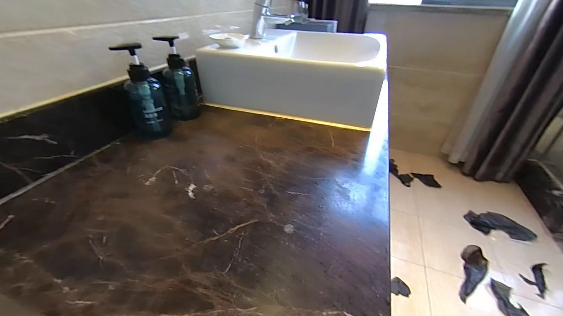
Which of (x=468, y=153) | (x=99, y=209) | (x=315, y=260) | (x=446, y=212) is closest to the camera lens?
(x=315, y=260)

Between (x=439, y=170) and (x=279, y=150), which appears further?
(x=439, y=170)

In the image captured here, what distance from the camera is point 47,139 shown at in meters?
0.355

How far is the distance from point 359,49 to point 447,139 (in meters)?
1.003

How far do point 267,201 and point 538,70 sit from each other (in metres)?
1.312

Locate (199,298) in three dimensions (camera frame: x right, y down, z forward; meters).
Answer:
(-0.078, 0.132, 0.230)

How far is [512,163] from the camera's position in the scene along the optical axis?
47.32 inches

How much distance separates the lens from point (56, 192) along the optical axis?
34.3 centimetres

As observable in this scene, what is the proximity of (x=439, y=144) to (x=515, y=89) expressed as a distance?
0.445 m

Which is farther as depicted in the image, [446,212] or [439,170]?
[439,170]

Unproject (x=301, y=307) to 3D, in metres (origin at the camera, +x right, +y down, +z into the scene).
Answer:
(0.018, 0.138, 0.226)

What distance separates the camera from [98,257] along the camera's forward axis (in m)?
0.260

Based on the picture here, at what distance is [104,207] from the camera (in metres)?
0.321

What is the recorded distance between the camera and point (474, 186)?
1.289 metres

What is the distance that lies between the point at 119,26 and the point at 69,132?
0.204m

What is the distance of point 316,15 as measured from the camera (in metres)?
1.232

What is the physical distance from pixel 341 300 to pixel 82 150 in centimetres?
44.9

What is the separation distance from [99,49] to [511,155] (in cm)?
162.5

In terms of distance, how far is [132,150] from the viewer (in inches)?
17.23

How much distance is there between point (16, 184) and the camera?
330 mm

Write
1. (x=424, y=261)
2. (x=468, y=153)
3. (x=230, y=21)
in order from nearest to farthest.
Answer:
(x=230, y=21)
(x=424, y=261)
(x=468, y=153)

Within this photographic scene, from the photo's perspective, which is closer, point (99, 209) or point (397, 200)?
point (99, 209)

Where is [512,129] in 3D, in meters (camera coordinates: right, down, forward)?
(1.059, -0.132, 1.120)
